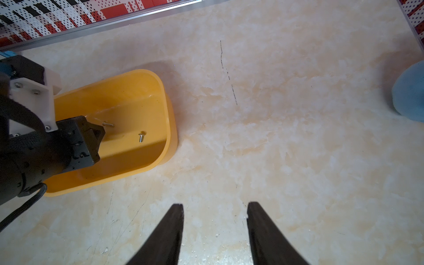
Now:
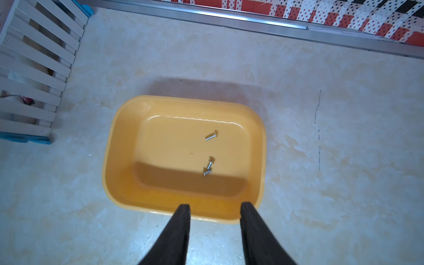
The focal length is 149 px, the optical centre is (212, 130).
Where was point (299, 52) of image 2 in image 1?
[195, 19]
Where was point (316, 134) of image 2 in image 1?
[226, 76]
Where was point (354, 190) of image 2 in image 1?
[271, 108]
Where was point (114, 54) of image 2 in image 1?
hidden
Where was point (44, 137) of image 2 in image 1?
out of view
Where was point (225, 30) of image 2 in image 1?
[131, 26]
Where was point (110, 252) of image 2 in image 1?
[69, 255]
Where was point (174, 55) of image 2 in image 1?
[93, 62]
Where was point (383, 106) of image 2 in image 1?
[275, 31]
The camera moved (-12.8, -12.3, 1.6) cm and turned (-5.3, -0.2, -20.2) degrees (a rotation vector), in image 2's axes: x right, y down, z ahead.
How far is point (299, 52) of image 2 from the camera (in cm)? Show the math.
Match in image 1: (195, 19)
Lens distortion: small, but non-square pixels can throw off triangulation
Depth: about 31.0 cm
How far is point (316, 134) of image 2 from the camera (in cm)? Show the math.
Match in image 1: (226, 76)
Lens distortion: small
With the camera's turn undone = (226, 76) rotated by (5.3, 0.2, 20.2) degrees = (248, 69)
Parallax in x = 248 - 316 = -68 px
Pixels from centre = 248 - 212 = 36 px
Depth = (focal length * move right - pixels from centre * move ahead) / parallax = (149 * (-12.8) - 36 * 1.6) / (-68) = (-1907.2 - 57.6) / (-68) = -1964.8 / (-68) = 28.9 cm
